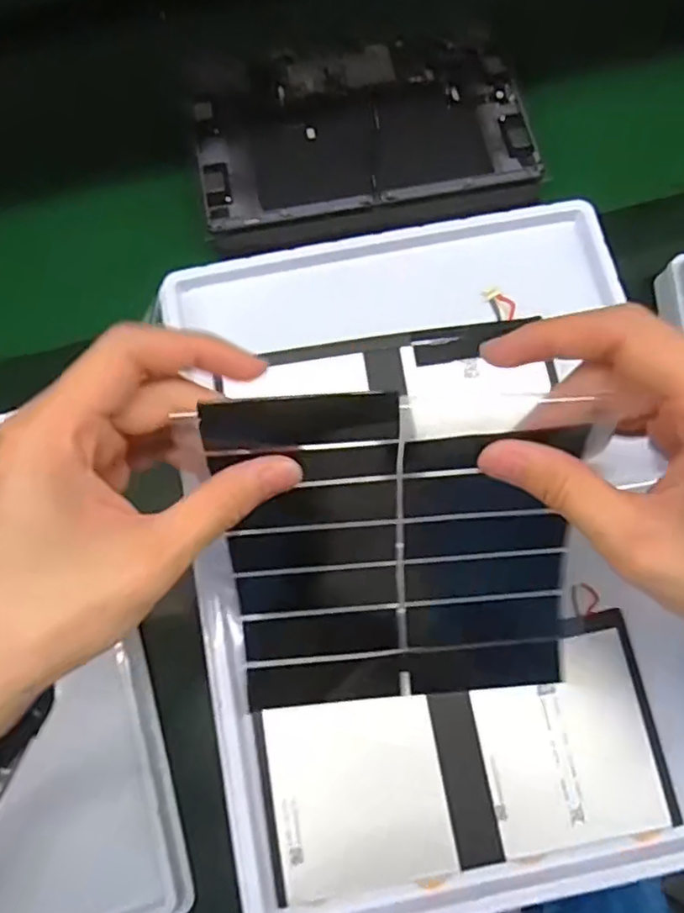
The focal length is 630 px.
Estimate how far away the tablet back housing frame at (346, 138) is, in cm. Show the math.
Edge pixels: (198, 171), (526, 113)
Actual span ≈ 25.7 cm
Apparent span = √((526 - 198)² + (171 - 113)²) = 333 px
Depth = focal length · actual span / apparent span = 630 · 25.7 / 333 = 48.6 cm
